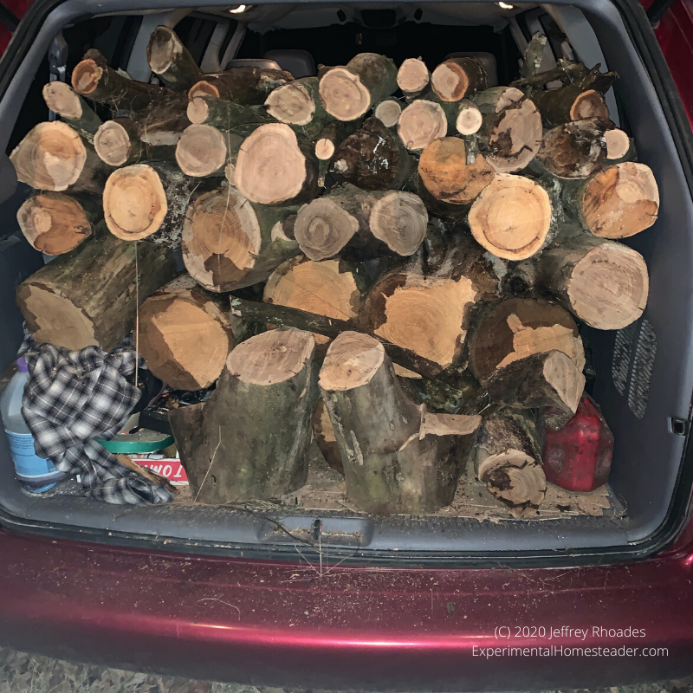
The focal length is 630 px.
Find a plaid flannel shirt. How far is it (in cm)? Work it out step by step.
Position in the image: (86, 417)
Edges: (49, 344), (126, 503)
Size in pixels = √((126 - 49)² + (503 - 344)²) = 177 px
Physical size ≈ 35.1 cm
Depth = focal length × physical size / size in pixels = 630 × 35.1 / 177 = 124.9 cm
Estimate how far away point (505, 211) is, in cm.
110.2
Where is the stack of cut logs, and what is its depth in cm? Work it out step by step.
Position in the image: (340, 261)
Edges: (20, 217), (644, 300)
Size in pixels = √((644 - 20)² + (300 - 217)²) = 629 px
Physical size ≈ 119.6 cm
Depth = focal length × physical size / size in pixels = 630 × 119.6 / 629 = 119.8 cm
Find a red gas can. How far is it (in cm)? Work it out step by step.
Position in the image: (579, 450)
Edges: (567, 489), (593, 404)
Size in pixels = √((593 - 567)² + (489 - 404)²) = 89 px
Physical size ≈ 17.8 cm
Depth = focal length × physical size / size in pixels = 630 × 17.8 / 89 = 126.0 cm
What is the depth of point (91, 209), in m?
1.300
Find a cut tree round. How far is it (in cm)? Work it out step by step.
Position in the image: (521, 335)
Edges: (469, 344), (576, 326)
Size in pixels = √((576 - 469)² + (344 - 326)²) = 109 px
Physical size ≈ 20.7 cm
Depth = focal length × physical size / size in pixels = 630 × 20.7 / 109 = 119.6 cm
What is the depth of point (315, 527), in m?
1.113
